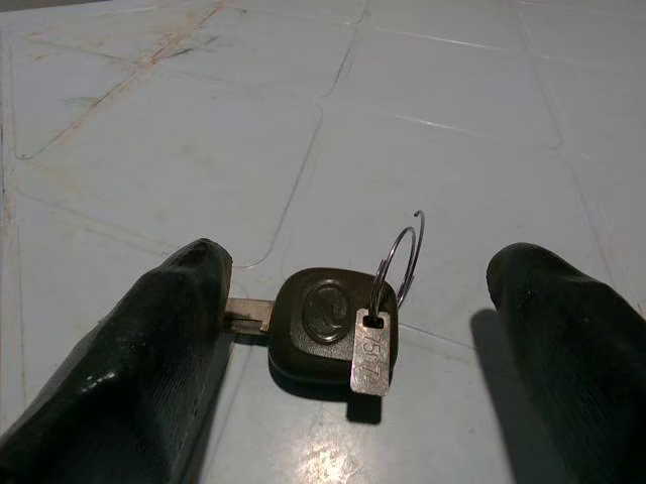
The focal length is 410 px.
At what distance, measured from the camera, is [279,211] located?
0.493 ft

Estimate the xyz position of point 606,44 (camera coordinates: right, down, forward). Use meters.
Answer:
(0.199, -0.134, 0.285)

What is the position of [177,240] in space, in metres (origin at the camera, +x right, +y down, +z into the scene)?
(-0.049, 0.002, 0.138)

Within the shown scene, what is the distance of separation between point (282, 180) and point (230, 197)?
0.022m

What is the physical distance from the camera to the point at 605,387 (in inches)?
2.46

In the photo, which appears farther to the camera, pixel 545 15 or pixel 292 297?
pixel 545 15

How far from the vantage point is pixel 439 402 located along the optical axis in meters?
0.103

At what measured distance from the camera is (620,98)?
228 millimetres

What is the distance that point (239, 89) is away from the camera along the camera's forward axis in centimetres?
21.5

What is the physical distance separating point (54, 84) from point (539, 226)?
0.239 meters

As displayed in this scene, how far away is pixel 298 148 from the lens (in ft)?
0.587

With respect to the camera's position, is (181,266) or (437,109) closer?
(181,266)

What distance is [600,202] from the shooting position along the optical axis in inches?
6.42

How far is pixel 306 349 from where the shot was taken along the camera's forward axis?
0.334 ft

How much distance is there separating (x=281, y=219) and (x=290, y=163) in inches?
1.33

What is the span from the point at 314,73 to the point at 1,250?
0.564ft

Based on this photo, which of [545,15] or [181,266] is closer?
[181,266]
